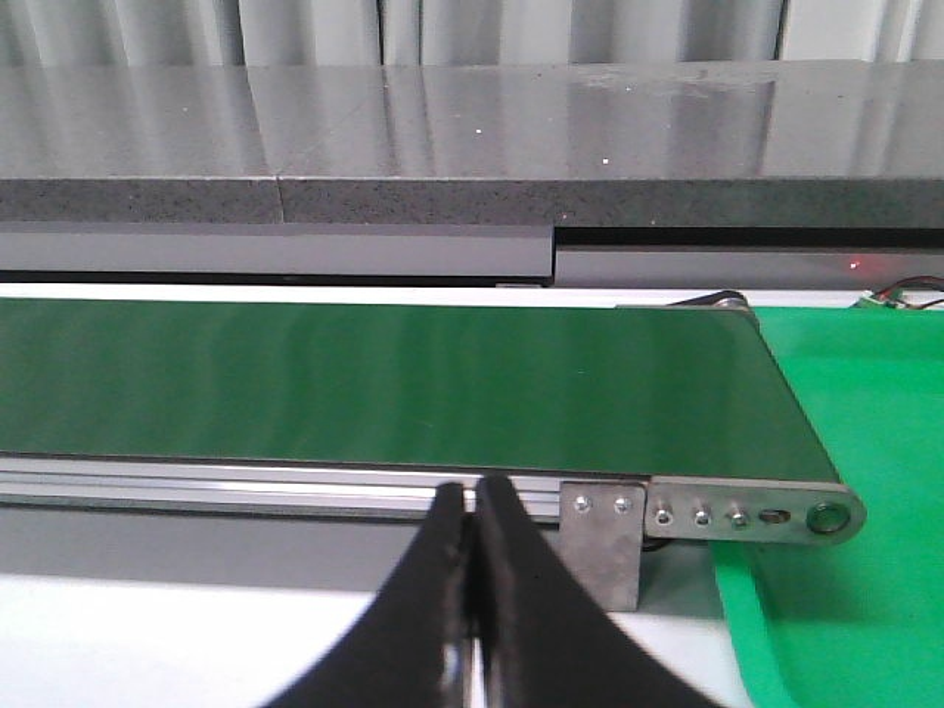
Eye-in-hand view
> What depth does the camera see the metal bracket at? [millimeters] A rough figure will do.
280 millimetres
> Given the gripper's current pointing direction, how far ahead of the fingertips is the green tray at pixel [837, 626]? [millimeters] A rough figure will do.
131 millimetres
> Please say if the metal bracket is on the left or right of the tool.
right
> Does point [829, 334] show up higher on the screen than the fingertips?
yes
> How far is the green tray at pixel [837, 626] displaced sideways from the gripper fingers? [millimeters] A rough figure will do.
right 145 millimetres
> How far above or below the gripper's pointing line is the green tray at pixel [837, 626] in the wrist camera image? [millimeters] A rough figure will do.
down 139 millimetres
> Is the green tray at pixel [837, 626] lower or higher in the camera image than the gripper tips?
lower
